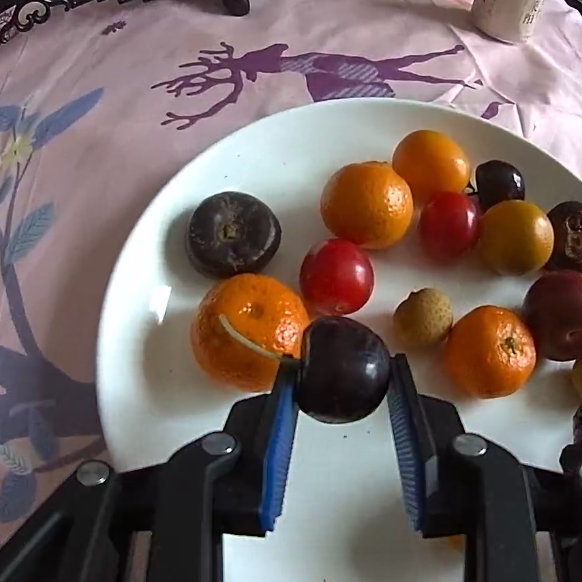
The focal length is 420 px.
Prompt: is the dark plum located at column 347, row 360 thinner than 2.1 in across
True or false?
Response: true

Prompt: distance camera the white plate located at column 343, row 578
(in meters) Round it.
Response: 0.12

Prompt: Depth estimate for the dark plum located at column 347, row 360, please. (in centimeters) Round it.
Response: 11

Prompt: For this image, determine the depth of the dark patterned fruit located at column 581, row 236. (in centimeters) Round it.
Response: 18

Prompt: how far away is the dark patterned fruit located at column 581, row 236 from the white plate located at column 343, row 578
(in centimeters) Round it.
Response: 19

